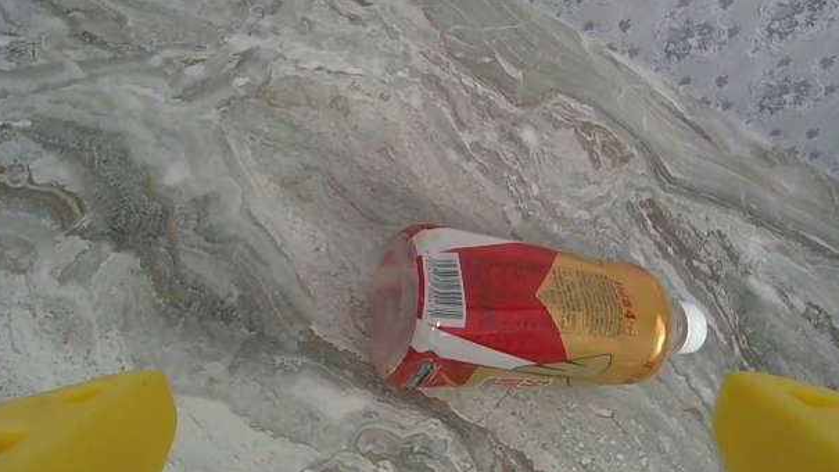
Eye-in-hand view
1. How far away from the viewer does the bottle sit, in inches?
9.2
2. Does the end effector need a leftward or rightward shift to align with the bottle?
right
